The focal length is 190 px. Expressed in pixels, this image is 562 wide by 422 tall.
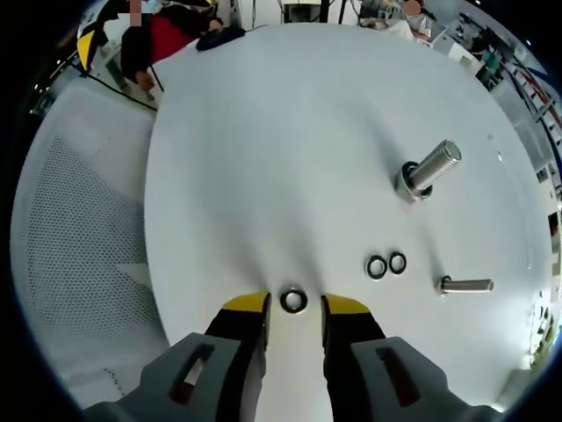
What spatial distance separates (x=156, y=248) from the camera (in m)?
0.132

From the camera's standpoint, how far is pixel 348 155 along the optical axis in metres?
0.153

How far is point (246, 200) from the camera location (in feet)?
0.468

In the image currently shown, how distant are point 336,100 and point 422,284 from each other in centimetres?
20.3

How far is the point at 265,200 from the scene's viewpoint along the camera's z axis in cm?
14.2

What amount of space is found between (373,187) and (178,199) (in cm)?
16.9

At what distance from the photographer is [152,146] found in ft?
0.542

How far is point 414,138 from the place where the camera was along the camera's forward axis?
16.2cm

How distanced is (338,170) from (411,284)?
0.115 metres

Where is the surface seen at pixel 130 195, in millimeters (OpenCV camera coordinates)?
(-173, -21, 150)

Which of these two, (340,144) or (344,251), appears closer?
(344,251)

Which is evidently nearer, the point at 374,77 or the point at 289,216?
the point at 289,216

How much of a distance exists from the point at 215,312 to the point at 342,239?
0.110 metres

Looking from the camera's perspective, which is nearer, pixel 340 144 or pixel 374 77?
pixel 340 144

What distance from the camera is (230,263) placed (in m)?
0.129

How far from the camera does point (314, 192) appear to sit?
14.4 centimetres

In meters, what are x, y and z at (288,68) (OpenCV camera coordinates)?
(0.001, -0.201, 0.197)

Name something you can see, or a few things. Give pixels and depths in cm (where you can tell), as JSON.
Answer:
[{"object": "thin small bolt", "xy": [465, 285]}, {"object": "large bolt", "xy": [428, 169], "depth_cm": 10.3}]
